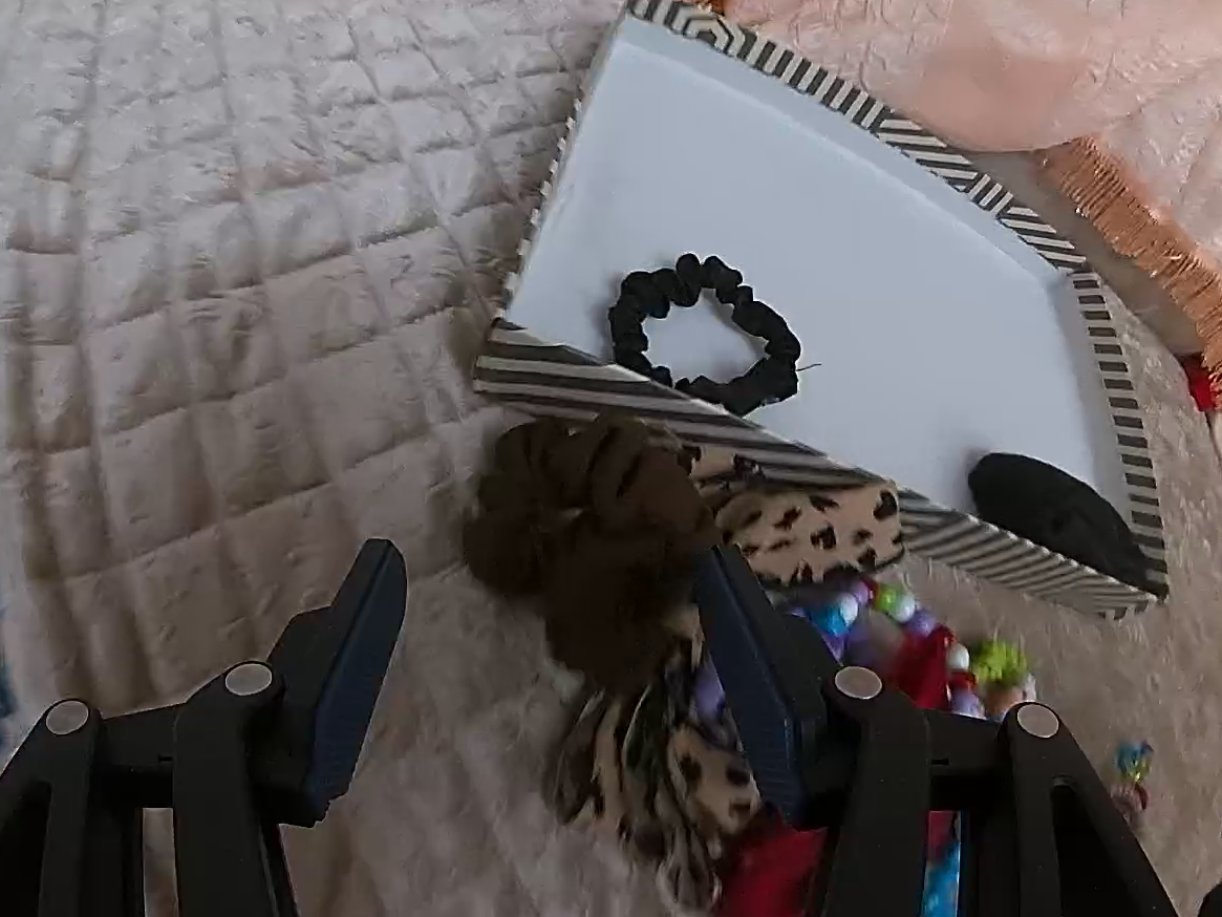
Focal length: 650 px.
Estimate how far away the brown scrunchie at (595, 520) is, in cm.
13.9
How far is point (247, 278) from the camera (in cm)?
18.1
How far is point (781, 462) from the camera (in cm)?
16.7
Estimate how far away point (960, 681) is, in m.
0.157
